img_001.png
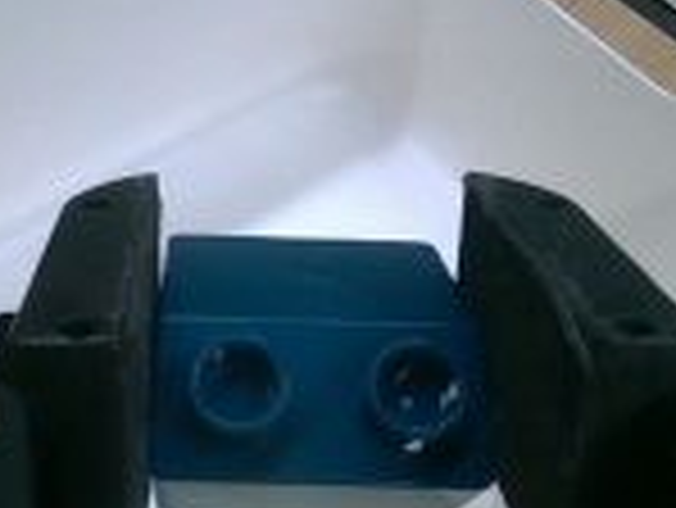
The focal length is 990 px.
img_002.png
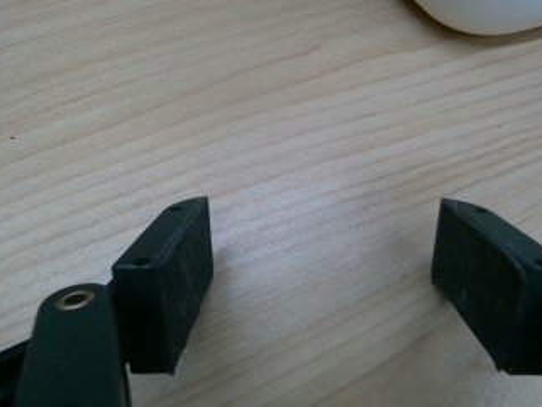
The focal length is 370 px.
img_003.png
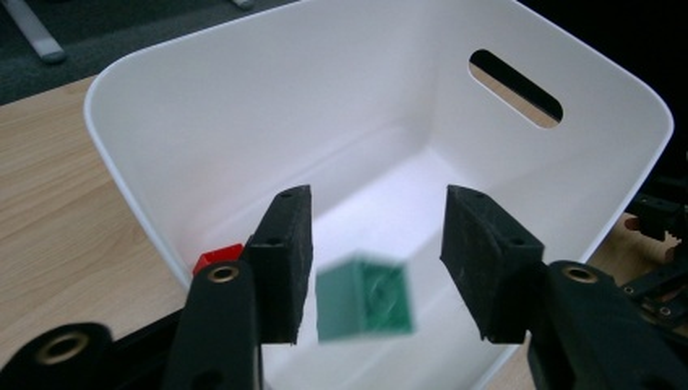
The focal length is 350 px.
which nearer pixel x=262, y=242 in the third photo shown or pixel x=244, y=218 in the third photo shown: pixel x=262, y=242 in the third photo shown
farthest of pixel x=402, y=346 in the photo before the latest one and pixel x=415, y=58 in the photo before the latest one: pixel x=415, y=58 in the photo before the latest one
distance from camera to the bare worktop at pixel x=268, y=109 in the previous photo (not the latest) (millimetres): 137
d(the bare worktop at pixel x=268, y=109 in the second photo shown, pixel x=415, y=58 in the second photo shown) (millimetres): 67
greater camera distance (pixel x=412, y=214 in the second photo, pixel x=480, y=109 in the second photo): pixel x=480, y=109 in the second photo
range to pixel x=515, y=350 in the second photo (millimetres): 60
